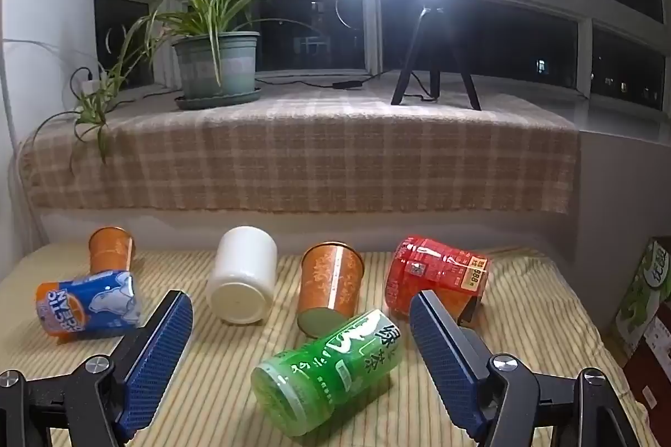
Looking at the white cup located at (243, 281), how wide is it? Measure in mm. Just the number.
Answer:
66
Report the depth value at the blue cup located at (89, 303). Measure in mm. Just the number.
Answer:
300
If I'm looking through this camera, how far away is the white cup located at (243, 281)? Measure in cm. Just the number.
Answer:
32.1
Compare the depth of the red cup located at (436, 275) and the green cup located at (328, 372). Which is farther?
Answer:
red cup
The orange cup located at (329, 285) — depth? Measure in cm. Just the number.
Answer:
31.6
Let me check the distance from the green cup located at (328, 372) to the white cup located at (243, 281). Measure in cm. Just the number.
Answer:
13.3
